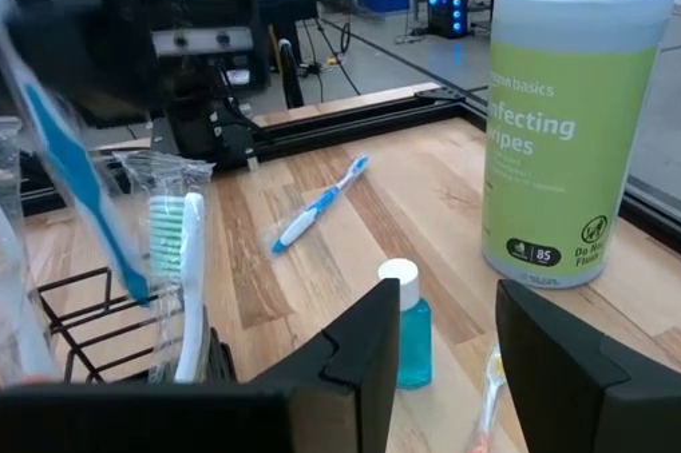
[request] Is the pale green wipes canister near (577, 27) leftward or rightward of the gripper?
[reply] right
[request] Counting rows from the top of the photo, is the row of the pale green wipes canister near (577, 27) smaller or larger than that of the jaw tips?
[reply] smaller
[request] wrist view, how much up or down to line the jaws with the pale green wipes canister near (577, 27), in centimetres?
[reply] up 7.3 cm
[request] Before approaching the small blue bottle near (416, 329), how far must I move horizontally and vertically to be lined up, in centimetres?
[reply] left 0.5 cm and down 9.1 cm
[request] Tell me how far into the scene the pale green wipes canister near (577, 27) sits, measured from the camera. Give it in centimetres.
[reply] 23.9 cm
